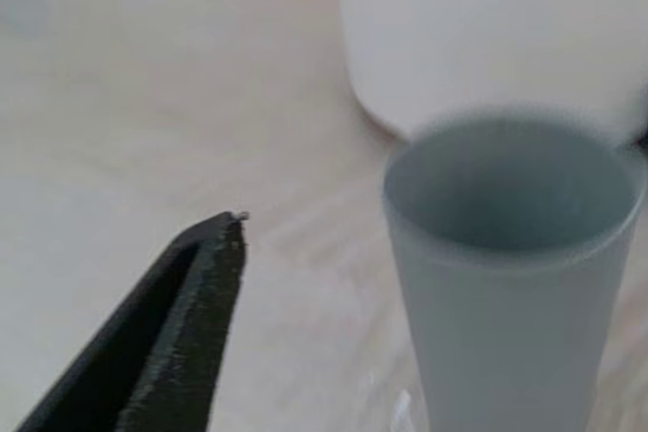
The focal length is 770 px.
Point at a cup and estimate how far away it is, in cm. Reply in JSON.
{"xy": [510, 191], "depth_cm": 27.9}
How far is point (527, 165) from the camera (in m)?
0.27
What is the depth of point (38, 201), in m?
0.48
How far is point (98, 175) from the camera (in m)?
0.50
